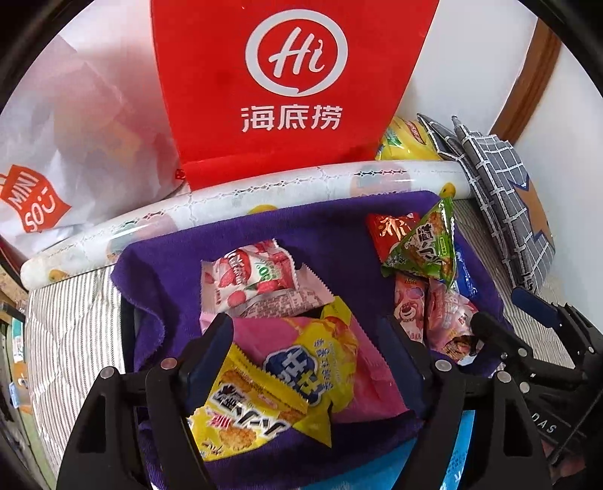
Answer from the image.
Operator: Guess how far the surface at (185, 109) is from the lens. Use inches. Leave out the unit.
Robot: 5.8
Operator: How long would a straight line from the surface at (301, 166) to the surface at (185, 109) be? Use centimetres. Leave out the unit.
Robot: 13.5
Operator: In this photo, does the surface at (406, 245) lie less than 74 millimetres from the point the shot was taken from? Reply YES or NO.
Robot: NO.
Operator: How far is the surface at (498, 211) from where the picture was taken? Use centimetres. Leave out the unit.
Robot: 23.8
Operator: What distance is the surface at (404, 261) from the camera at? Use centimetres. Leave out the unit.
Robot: 19.0
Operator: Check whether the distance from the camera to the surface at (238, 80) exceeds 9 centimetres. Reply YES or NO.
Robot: YES.
